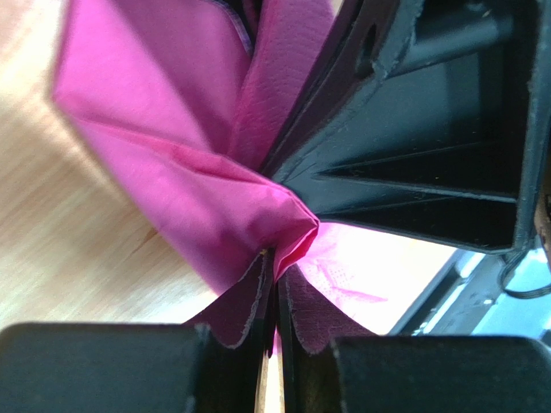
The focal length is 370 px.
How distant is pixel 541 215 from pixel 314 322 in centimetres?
5.5

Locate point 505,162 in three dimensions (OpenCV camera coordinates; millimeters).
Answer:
(50, -10, 80)

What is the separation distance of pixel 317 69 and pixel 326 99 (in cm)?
1.5

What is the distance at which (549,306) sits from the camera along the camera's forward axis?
60.8 centimetres

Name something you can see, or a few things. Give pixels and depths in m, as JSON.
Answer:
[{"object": "napkin", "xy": [187, 172], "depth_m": 0.108}]

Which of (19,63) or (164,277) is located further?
(164,277)

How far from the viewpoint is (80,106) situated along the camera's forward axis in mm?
90

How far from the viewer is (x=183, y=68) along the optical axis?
102 mm

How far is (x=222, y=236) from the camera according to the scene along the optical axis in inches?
4.81

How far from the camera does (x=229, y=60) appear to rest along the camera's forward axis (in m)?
0.110

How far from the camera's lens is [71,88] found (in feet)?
0.287

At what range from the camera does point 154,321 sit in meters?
0.134

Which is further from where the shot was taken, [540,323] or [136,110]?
[540,323]

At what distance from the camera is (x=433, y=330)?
314 mm

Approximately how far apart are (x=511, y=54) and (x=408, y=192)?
0.159 feet

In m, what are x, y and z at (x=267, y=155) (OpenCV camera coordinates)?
(-0.003, -0.015, 0.113)

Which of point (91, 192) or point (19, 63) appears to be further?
point (91, 192)

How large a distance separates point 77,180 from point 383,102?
7.9cm
